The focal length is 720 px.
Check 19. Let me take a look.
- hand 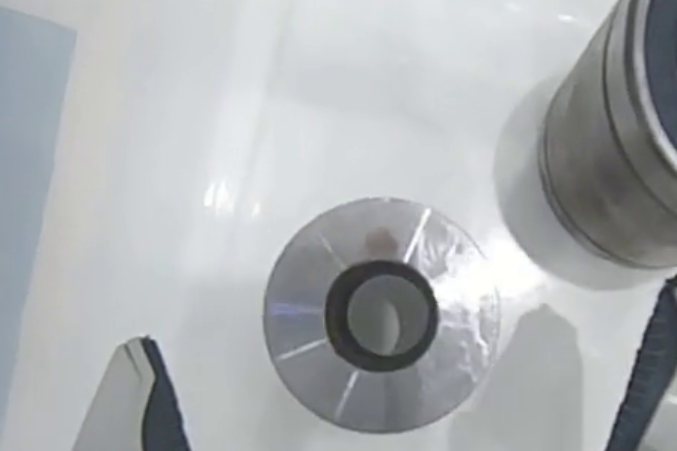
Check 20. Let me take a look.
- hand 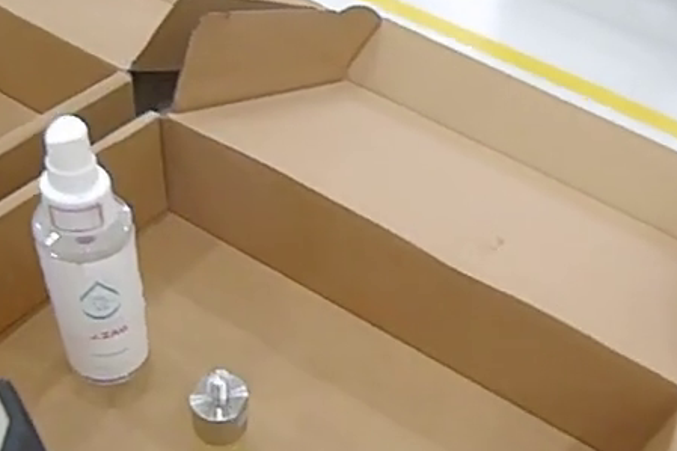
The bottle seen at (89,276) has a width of 0.039 meters.
